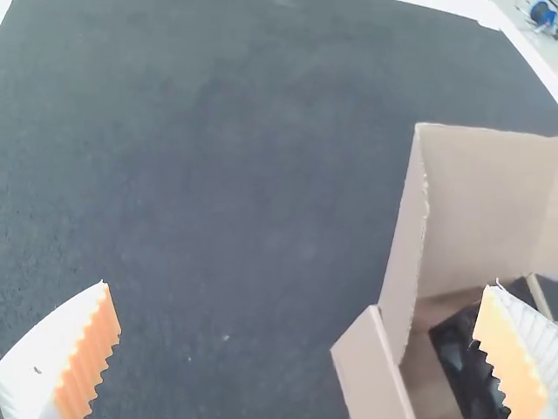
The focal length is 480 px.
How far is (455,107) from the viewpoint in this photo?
669 millimetres

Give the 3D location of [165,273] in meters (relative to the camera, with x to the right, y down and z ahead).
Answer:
(-0.114, 0.047, 0.391)

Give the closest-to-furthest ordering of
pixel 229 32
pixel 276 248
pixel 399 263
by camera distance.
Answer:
pixel 399 263 < pixel 276 248 < pixel 229 32

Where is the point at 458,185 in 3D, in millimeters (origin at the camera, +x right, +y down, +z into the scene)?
(105, -22, 305)

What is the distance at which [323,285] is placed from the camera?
430 millimetres

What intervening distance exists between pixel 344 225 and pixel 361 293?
0.247ft

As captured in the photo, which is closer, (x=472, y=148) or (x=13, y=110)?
(x=472, y=148)

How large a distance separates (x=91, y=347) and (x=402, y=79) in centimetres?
64.3

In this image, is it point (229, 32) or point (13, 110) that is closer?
point (13, 110)

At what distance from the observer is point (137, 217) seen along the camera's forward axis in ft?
1.36

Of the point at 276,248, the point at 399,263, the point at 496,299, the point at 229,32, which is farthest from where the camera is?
the point at 229,32

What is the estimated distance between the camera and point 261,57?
604 mm

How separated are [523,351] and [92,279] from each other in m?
0.35

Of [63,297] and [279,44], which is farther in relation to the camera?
[279,44]

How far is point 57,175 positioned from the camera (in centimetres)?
41.3

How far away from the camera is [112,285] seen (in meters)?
0.37

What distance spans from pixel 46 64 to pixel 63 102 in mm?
87

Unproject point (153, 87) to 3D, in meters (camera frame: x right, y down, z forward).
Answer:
(-0.170, -0.151, 0.518)

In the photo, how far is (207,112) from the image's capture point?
51.6 cm

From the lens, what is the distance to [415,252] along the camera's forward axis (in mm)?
250

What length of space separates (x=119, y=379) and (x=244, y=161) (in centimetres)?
25.6

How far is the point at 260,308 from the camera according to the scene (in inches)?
15.70

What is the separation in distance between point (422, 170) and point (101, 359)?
190 mm
